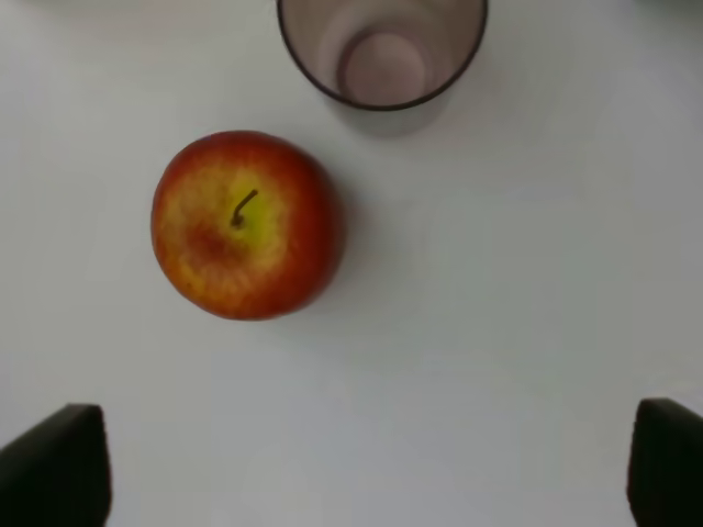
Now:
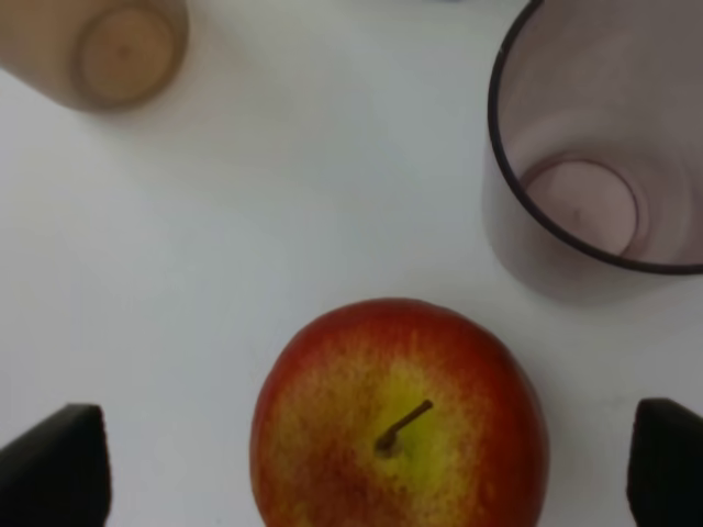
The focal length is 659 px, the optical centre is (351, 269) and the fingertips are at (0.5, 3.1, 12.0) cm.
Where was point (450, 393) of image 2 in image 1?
[273, 188]
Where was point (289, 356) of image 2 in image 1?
[172, 167]
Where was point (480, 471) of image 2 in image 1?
[289, 232]
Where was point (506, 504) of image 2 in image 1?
[306, 251]
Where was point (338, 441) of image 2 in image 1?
[205, 219]
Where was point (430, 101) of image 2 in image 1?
out of view
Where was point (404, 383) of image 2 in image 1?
[245, 183]
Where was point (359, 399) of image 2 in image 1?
[218, 194]
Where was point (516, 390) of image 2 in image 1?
[316, 184]
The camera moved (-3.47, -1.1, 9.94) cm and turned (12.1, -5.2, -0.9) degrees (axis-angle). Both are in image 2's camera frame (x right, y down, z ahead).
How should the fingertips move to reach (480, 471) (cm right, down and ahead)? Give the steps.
In image 1: (289, 232)
Lens distortion: small
Without the rotation = (289, 232) rotated by (-12.1, 5.2, 0.9) degrees = (348, 371)
Disparity in x = 348 - 480 = -132 px
Pixels from centre = 348 - 351 = -3 px
Depth = (focal length · move right - pixels from centre · move ahead) / disparity = (659 · (-3.47) - (-3) · 9.94) / (-132) = (-2286.73 - (-29.82)) / (-132) = -2256.91 / (-132) = 17.1 cm
Right of the camera = (x - centre x) · depth / focal length = (480 - 351) · 17.1 / 659 = 3.3 cm
Down from the camera = (y - centre y) · depth / focal length = (471 - 269) · 17.1 / 659 = 5.2 cm
Offset = (right, down, depth) - fingertips = (3.3, 5.2, 17.1) - (0.5, 3.1, 12.0) = (2.8, 2.1, 5.1) cm
Would closing now pinch that exact spot? no
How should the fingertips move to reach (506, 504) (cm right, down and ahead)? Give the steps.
In image 1: (306, 251)
Lens distortion: small
Without the rotation = (306, 251) rotated by (-12.1, 5.2, 0.9) degrees = (365, 391)
Disparity in x = 365 - 506 = -141 px
Pixels from centre = 365 - 351 = 14 px
Depth = (focal length · move right - pixels from centre · move ahead) / disparity = (659 · (-3.47) - 14 · 9.94) / (-141) = (-2286.73 - 139.16) / (-141) = -2425.89 / (-141) = 17.2 cm
Right of the camera = (x - centre x) · depth / focal length = (506 - 351) · 17.2 / 659 = 4.0 cm
Down from the camera = (y - centre y) · depth / focal length = (504 - 269) · 17.2 / 659 = 6.1 cm
Offset = (right, down, depth) - fingertips = (4.0, 6.1, 17.2) - (0.5, 3.1, 12.0) = (3.5, 3.0, 5.2) cm
Would closing now pinch that exact spot? no
